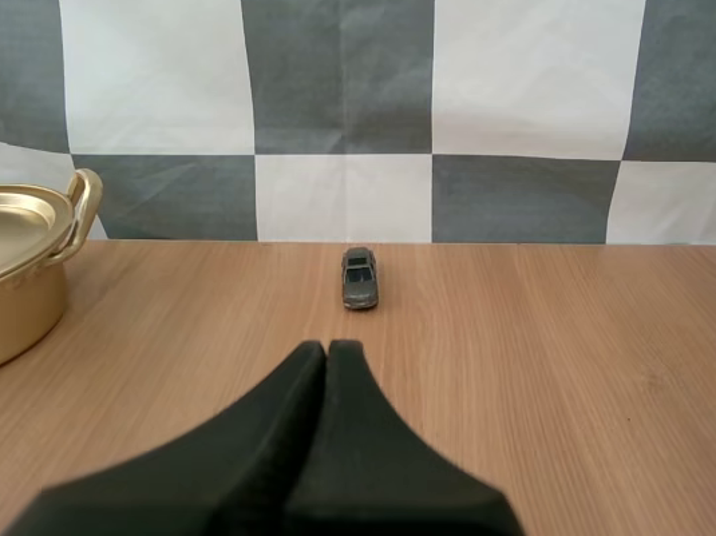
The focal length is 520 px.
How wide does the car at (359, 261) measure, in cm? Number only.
2.5
